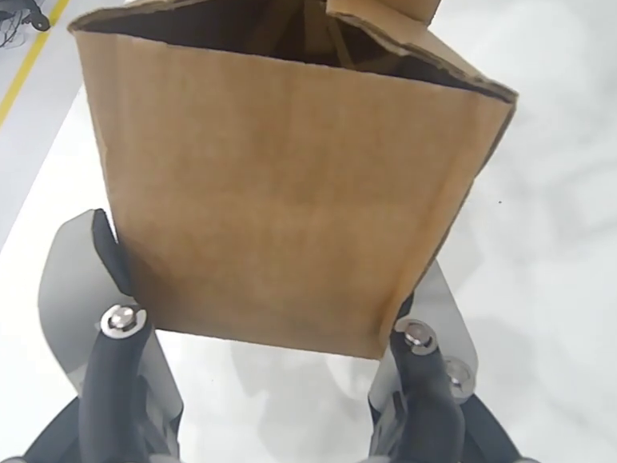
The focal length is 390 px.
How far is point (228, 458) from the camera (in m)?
0.172
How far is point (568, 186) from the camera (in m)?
0.165
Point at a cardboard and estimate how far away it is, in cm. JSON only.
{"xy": [293, 143], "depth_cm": 7.9}
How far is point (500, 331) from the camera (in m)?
0.156
